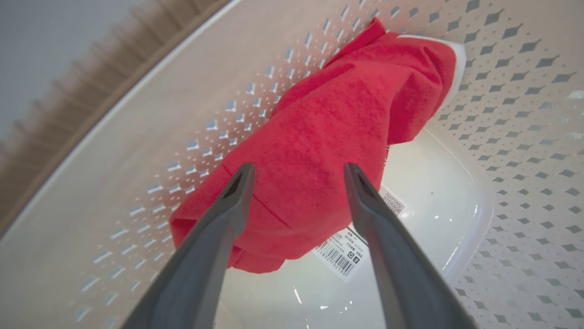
Q: Compute the depth difference, the point at (325, 252) minus the point at (320, 60). Answer in a sentence.
A: Relative to the camera, the point at (325, 252) is deeper than the point at (320, 60) by 4.8 cm.
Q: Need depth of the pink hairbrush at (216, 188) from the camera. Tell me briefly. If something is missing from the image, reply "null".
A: null
Q: Give the pixel coordinates of a small white label sticker. If something is missing from the image, reply "null".
A: (346, 252)
